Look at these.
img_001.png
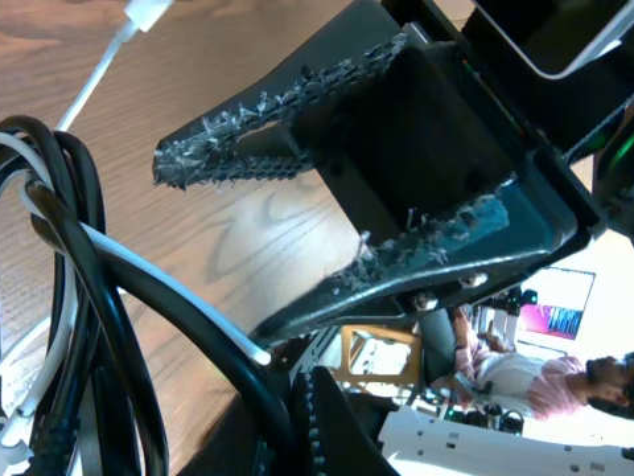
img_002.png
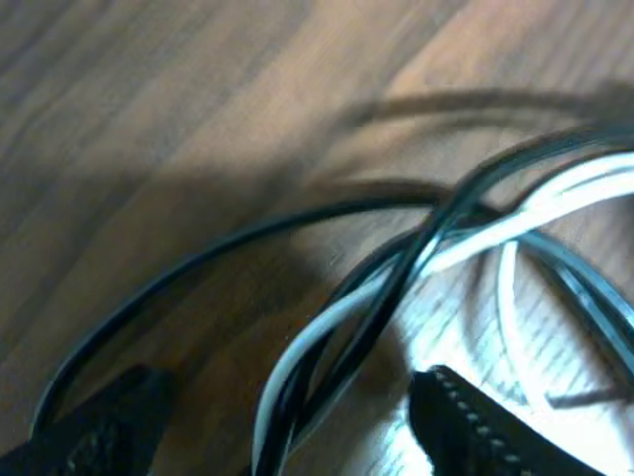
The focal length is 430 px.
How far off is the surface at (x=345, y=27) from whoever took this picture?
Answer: 102 mm
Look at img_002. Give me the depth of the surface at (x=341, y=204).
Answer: 102 mm
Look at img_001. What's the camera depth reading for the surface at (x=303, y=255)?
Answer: 558 mm
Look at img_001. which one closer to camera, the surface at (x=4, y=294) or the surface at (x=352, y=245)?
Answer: the surface at (x=4, y=294)
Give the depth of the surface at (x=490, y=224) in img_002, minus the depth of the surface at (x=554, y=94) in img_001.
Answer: -25 mm
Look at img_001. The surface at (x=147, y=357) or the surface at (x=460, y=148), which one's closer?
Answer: the surface at (x=460, y=148)
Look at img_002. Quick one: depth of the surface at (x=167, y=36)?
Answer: 96 mm
